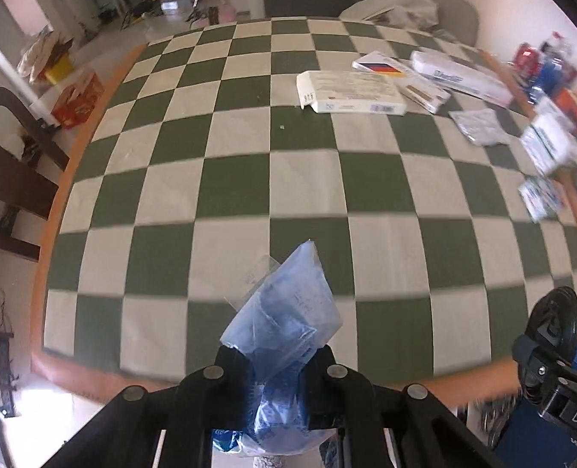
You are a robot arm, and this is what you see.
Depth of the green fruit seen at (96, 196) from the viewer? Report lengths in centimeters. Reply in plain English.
There isn't a green fruit in this view.
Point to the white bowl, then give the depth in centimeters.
I can't answer that: there isn't a white bowl in the photo.
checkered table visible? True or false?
true
